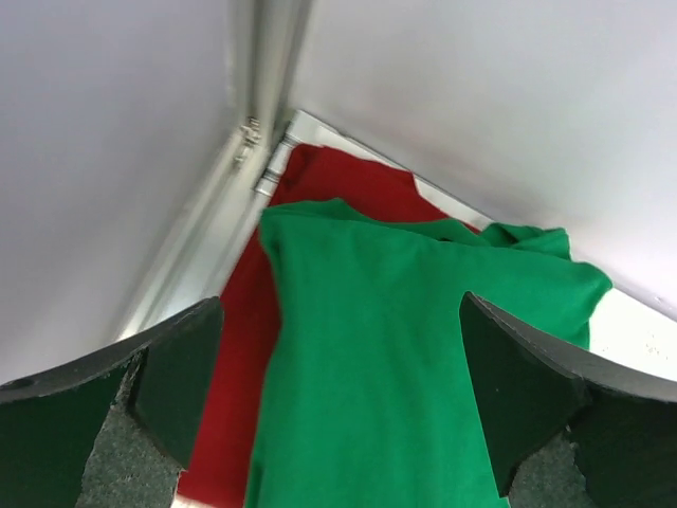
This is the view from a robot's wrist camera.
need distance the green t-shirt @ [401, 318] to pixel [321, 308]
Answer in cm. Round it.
5 centimetres
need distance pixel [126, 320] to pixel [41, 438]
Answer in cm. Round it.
21 centimetres
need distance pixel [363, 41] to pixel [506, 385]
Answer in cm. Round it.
17 centimetres
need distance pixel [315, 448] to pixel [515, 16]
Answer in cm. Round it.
21 centimetres
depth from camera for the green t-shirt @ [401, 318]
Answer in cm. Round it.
24 centimetres
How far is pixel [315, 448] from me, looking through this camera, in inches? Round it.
8 inches
